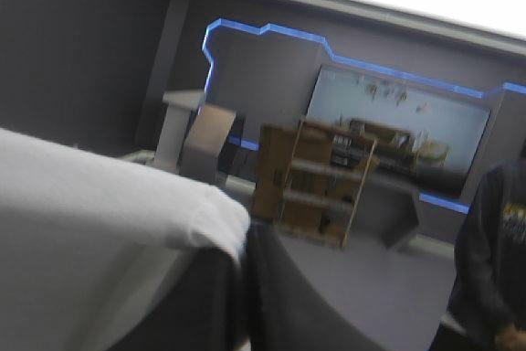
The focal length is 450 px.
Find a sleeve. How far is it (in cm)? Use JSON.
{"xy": [478, 232], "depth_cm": 134.2}
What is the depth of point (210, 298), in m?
0.082
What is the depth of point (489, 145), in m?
5.317
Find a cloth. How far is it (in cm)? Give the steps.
Pixel: (488, 295)
Edge pixels: (487, 174), (487, 345)
Size in pixels = 345 - 174 = 171 px
Physical size: about 50.5 cm
Distance from the camera = focal length * physical size / size in pixels = 450 * 50.5 / 171 = 132.9 cm
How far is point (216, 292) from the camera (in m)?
0.084
